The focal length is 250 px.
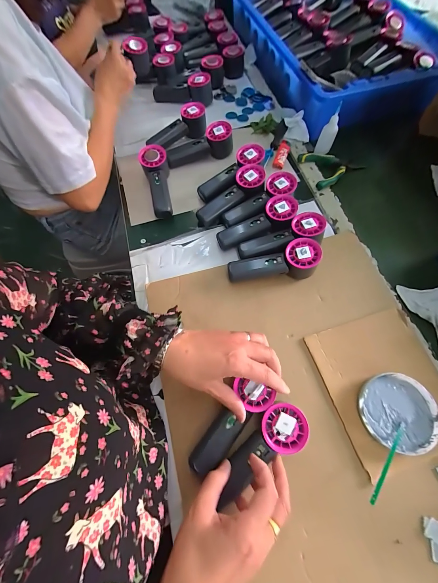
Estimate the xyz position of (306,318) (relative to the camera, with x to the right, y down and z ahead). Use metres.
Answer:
(0.148, 0.046, 0.417)

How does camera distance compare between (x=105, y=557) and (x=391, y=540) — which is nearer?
(x=105, y=557)

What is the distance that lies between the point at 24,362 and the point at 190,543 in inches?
8.86

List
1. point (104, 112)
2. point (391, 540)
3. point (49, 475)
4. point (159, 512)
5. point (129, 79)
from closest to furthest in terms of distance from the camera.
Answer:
point (49, 475)
point (159, 512)
point (391, 540)
point (129, 79)
point (104, 112)

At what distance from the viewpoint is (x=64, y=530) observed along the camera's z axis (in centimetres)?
15.7

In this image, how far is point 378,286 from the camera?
1.421 feet

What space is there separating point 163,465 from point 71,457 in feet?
0.532

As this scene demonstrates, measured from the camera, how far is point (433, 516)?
30.9 cm

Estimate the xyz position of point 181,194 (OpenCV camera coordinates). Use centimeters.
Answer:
(-8.4, -21.7, 54.7)

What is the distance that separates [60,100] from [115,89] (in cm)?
17.9

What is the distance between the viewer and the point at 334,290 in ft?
1.426

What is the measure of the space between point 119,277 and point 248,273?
0.210 m

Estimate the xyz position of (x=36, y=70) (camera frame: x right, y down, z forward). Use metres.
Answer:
(-0.268, -0.324, 0.361)

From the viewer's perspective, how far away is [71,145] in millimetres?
424

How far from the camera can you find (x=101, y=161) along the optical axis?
2.226ft

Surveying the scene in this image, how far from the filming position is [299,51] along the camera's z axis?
2.087 ft

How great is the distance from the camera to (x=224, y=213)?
0.482 metres

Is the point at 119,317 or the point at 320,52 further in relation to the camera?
the point at 320,52

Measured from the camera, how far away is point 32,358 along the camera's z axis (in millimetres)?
184

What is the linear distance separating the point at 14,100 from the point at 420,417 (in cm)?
73.8

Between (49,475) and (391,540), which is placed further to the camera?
(391,540)

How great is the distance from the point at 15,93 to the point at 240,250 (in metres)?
0.402

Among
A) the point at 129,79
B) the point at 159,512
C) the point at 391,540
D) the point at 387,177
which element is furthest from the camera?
the point at 387,177
